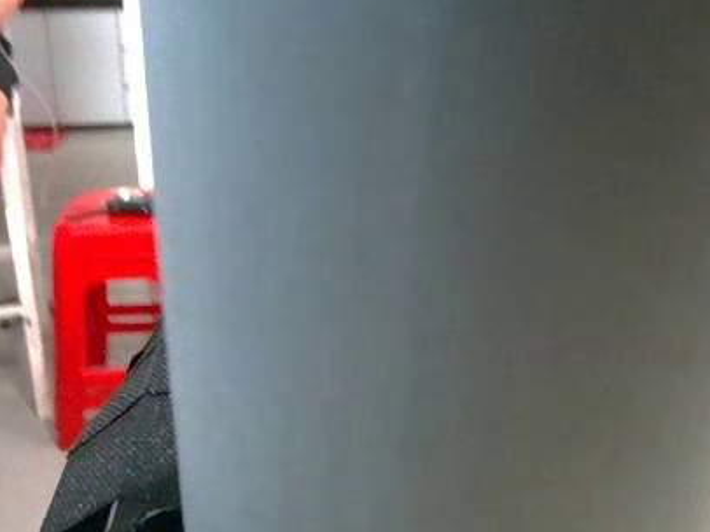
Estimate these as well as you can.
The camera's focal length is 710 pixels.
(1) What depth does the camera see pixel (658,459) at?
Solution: 5.2 cm.
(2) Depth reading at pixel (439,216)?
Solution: 4.2 cm.
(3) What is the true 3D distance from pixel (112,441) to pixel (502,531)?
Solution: 3.7 cm.
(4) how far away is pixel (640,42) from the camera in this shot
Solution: 3.8 cm.
